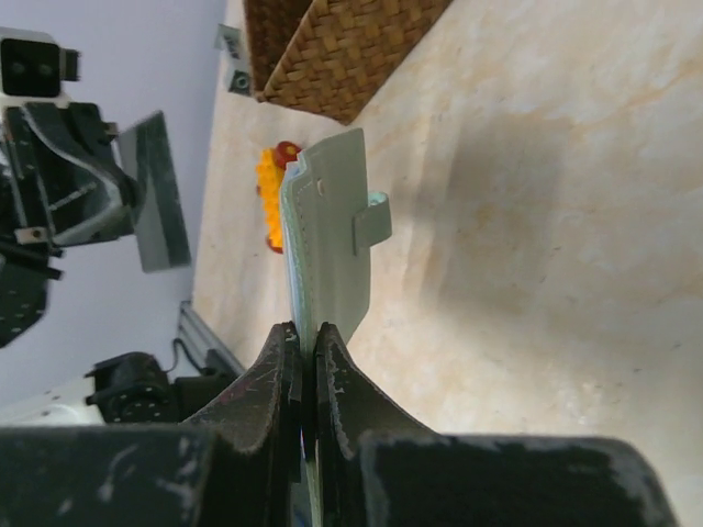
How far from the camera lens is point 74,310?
2.405 feet

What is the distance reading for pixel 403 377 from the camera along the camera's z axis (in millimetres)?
306

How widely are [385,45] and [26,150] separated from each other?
25.1cm

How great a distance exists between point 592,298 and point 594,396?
0.041 meters

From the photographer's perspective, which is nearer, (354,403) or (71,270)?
(354,403)

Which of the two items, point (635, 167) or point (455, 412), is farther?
point (455, 412)

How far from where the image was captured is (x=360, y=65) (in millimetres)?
320

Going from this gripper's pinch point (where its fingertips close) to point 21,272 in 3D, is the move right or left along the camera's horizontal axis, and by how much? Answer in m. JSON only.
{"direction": "left", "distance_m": 0.256}

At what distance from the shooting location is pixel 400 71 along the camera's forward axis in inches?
13.03

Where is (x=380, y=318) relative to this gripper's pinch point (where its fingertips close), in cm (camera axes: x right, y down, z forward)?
(3.3, 1.7, 18.3)

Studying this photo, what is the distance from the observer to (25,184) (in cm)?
31.3

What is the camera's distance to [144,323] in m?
0.796

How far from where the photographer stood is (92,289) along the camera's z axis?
2.439ft

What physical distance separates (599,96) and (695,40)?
3.6 centimetres

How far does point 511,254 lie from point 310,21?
177 millimetres

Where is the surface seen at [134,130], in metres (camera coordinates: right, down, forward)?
(-0.127, -0.078, 0.270)

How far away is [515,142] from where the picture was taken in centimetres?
24.5

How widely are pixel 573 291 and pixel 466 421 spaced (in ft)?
0.307

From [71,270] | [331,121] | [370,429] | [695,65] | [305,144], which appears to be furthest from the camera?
[71,270]

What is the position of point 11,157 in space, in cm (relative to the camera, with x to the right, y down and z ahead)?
(-23.5, -7.3, 31.2)

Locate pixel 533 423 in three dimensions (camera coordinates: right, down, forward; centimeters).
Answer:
(8.4, 7.4, 22.5)

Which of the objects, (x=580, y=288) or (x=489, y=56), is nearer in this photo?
(x=580, y=288)

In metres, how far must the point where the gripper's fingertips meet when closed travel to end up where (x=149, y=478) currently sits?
0.118

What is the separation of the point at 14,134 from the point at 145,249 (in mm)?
138

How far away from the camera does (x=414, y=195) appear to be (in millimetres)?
310

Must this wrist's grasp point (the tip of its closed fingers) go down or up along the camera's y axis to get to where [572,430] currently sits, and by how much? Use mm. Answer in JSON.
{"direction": "down", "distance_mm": 51}

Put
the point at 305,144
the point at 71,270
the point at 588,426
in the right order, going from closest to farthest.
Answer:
the point at 588,426 → the point at 305,144 → the point at 71,270
